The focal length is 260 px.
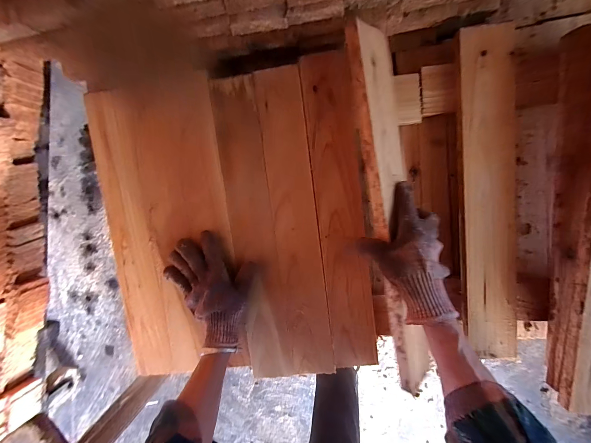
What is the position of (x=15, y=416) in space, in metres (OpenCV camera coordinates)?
(-0.765, 0.532, 0.706)

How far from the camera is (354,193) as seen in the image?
40.5 cm

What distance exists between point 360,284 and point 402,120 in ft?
0.877

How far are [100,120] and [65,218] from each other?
2.309ft

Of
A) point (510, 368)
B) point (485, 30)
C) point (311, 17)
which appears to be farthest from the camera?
point (510, 368)

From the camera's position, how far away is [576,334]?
34.6 cm

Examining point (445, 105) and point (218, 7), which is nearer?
point (218, 7)

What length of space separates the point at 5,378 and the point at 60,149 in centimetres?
69.0

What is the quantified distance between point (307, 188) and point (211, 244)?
0.582 ft

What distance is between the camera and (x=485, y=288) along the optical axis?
1.309 ft

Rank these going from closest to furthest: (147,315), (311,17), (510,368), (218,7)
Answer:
(218,7) → (311,17) → (147,315) → (510,368)

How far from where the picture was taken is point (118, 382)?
3.090ft

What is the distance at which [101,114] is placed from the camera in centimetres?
42.4

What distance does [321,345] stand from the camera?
0.435 m

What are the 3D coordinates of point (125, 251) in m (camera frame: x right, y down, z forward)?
(-0.295, 0.052, 0.449)

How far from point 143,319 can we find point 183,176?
0.266 m

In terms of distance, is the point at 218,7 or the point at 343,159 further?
the point at 343,159

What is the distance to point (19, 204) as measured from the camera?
0.651m

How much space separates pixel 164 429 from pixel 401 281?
1.018 ft

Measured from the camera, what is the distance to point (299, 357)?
0.440m

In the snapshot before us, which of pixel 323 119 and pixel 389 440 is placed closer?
pixel 323 119

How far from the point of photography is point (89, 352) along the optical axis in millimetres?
956

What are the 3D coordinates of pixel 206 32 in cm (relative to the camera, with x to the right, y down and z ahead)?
(-11.6, -24.6, 33.6)
